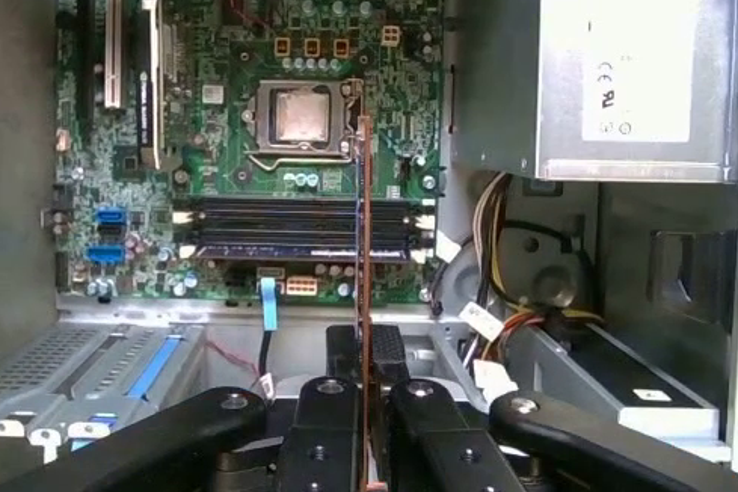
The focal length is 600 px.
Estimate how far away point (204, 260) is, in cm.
38.4
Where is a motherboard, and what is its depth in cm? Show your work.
Location: (224, 61)
Edges: (57, 92), (439, 105)
Size in the image = √((439 - 57)² + (105 - 92)²) = 382 px
True size ≈ 24.3 cm
Distance = focal length × true size / size in the image = 600 × 24.3 / 382 = 38.2 cm
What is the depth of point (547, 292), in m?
0.395
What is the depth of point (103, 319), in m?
0.395
